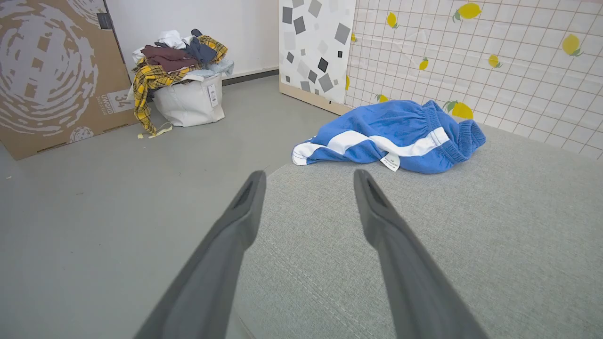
**Question:** the surface at (338, 105) further from lens than the surface at (521, 220)
(Y/N)
**Answer:** Y

**Question:** Please report the distance between the lens and the surface at (168, 113). Report lengths in inches. Roughly is fine.
**Answer:** 46

**Question:** Camera-to-surface at (271, 66) range in inches? Roughly is fine.
**Answer:** 76

**Question:** Give me the range from the camera to the surface at (469, 295). Report lengths in inches. Roughly is fine.
**Answer:** 7

**Question:** Can you see whether the surface at (297, 268) or the surface at (490, 16) is farther from the camera?
**Answer:** surface at (490, 16)

**Question:** Can you measure the surface at (297, 268) to the surface at (469, 295) in inches? Roughly is fine.
**Answer:** 6

